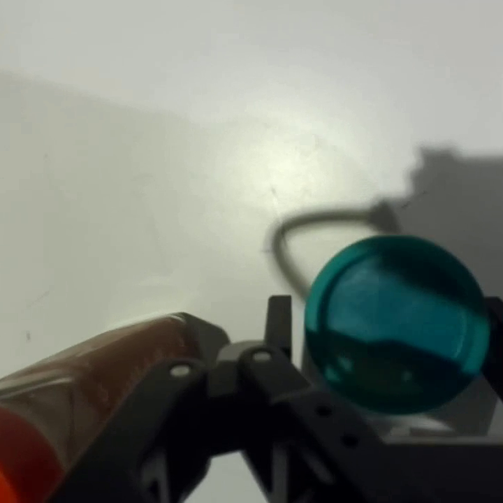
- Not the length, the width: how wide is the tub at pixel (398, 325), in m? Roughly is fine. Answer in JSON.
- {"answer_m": 0.05}
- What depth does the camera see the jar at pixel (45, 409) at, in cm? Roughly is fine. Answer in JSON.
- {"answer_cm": 13}
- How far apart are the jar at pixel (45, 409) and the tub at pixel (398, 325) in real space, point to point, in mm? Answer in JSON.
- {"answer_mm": 95}
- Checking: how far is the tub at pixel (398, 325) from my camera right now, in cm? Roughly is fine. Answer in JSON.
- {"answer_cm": 14}
